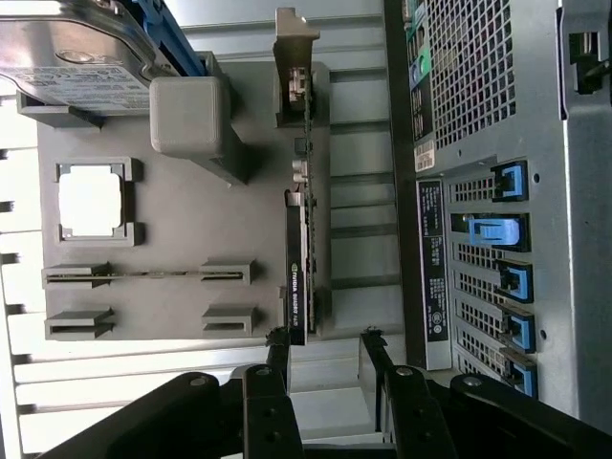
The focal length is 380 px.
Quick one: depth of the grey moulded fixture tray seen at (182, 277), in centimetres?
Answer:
28.7 cm
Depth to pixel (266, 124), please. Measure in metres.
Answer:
0.283 m
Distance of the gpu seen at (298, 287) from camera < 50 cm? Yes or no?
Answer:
yes
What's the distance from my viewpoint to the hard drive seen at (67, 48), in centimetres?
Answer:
16.4 cm
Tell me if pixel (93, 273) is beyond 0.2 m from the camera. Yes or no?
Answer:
yes
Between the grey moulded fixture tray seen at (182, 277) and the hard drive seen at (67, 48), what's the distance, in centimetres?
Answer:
16.9 cm
